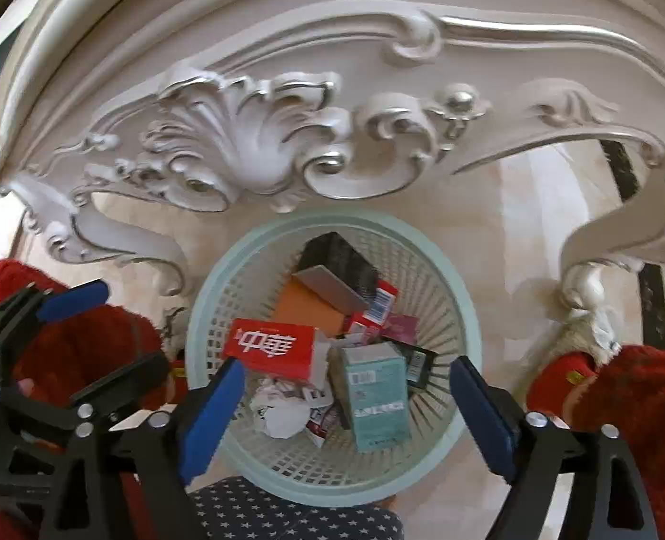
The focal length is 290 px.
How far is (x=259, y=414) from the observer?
9.70 inches

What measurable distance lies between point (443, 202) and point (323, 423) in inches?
15.67

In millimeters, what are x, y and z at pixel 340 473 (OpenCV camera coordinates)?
(4, 174, 207)

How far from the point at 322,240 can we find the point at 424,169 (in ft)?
0.42

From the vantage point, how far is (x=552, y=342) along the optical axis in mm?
349

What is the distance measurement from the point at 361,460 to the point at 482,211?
0.43 metres

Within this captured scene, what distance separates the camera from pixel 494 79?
0.322 feet

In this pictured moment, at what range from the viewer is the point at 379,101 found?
12.0 centimetres

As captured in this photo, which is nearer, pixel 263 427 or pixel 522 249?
pixel 263 427

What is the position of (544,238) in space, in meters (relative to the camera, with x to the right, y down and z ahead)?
(0.363, -0.059, 0.405)

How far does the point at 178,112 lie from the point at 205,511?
329mm

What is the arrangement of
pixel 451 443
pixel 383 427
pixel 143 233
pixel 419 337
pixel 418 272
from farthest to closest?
pixel 143 233 → pixel 419 337 → pixel 418 272 → pixel 383 427 → pixel 451 443

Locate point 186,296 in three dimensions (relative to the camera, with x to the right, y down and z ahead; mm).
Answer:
(-302, 51, 550)

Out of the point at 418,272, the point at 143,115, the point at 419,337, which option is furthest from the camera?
the point at 419,337

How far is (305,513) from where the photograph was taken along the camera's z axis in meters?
0.22

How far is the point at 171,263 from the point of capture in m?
0.47

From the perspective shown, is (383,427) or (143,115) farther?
(383,427)

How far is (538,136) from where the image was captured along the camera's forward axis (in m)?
0.12

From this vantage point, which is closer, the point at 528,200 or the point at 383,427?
the point at 383,427

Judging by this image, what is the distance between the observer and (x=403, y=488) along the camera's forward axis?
161 mm

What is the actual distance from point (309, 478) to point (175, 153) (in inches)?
10.45

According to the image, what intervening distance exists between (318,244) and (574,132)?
8.76 inches

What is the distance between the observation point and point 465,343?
186mm
